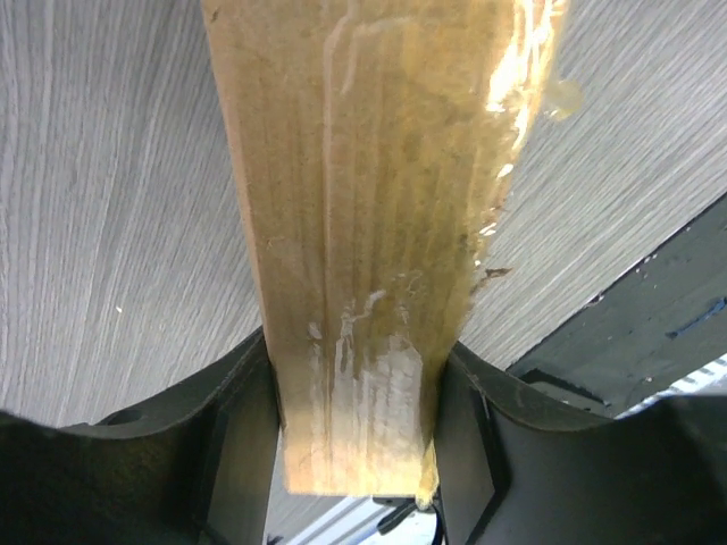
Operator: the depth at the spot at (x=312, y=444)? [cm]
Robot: 13.6
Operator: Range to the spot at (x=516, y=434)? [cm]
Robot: 6.8
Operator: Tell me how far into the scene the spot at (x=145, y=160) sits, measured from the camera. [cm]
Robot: 17.6
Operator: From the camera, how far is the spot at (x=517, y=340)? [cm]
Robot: 25.7
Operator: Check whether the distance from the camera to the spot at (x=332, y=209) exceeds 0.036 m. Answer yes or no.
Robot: Yes.
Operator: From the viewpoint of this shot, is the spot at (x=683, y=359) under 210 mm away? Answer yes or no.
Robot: No.
